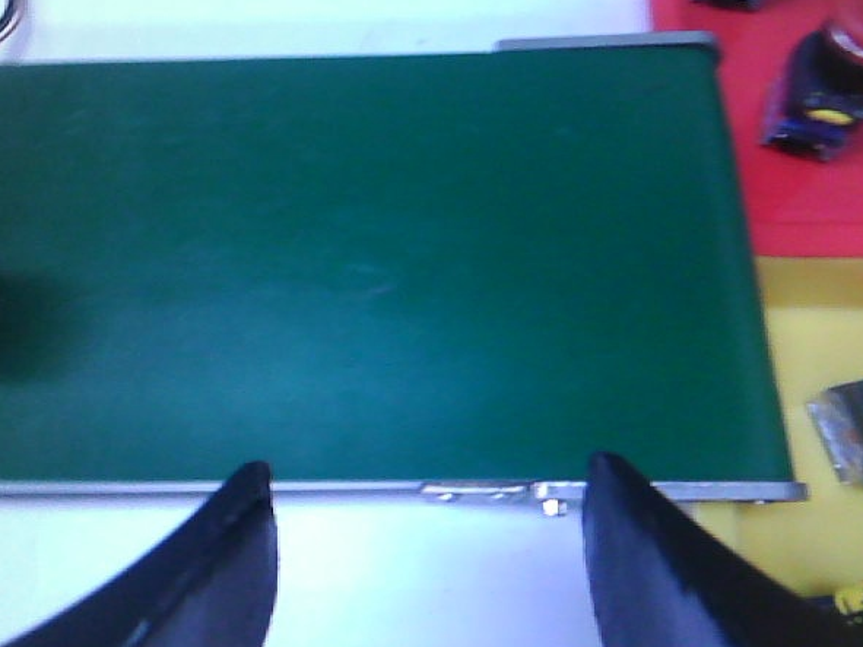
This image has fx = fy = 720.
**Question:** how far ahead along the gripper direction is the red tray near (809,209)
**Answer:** 20.6 cm.

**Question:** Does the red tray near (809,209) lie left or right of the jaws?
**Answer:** Right.

